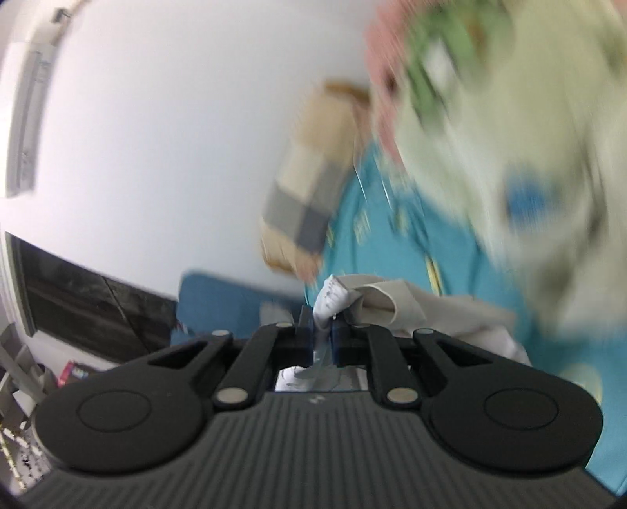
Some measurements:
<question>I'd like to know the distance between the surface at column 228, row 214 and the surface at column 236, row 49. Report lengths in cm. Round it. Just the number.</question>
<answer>76</answer>
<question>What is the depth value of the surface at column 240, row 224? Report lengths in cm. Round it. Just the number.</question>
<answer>134</answer>
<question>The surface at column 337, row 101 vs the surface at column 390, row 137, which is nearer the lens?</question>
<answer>surface at column 390, row 137</answer>
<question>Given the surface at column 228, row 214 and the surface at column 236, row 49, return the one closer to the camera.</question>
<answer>surface at column 236, row 49</answer>
